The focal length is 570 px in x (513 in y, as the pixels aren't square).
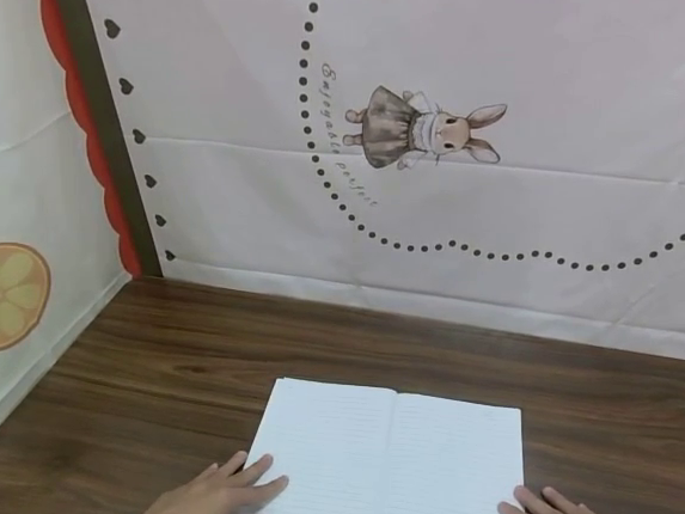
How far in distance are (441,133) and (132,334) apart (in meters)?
0.474

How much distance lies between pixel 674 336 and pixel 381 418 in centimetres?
39.0

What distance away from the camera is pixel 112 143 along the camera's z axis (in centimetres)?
71.4

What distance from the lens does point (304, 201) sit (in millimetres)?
710

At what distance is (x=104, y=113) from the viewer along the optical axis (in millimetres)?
690

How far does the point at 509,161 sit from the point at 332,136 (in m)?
0.199

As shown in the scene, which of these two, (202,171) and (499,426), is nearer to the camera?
(499,426)

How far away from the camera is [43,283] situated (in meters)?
0.654

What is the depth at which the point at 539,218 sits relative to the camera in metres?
0.665

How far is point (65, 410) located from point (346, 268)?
1.263 ft

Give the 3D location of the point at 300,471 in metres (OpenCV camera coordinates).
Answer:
(-0.043, 0.242, 0.555)

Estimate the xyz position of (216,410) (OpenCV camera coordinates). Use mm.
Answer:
(-143, 192, 624)

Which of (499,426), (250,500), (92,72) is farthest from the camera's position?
(92,72)

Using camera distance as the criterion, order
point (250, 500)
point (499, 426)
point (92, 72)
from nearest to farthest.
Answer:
1. point (250, 500)
2. point (499, 426)
3. point (92, 72)

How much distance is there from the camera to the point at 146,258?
821mm

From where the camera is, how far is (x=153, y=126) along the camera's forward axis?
0.691 m

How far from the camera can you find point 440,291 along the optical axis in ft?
2.427

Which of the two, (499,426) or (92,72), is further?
(92,72)

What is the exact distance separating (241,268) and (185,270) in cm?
8.9

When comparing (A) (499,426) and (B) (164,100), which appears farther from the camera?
(B) (164,100)

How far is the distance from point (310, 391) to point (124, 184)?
38.4cm

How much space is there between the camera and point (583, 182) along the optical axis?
24.87 inches

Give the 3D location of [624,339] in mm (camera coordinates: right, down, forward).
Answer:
(359, 117, 702)
